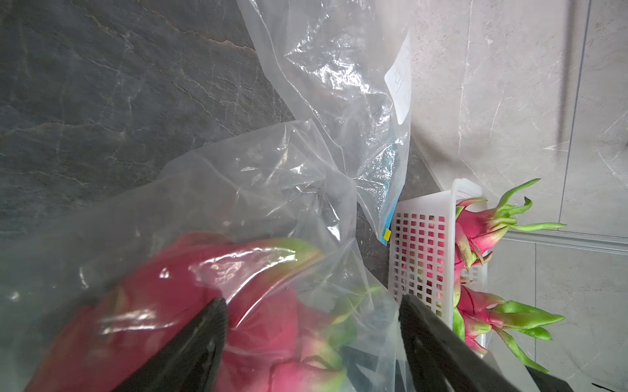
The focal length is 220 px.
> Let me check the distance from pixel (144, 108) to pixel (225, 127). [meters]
0.054 metres
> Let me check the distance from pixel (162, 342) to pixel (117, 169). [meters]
0.099 metres
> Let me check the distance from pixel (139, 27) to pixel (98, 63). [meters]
0.035 metres
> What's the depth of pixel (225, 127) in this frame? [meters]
0.184 metres
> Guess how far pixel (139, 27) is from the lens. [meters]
0.144 metres
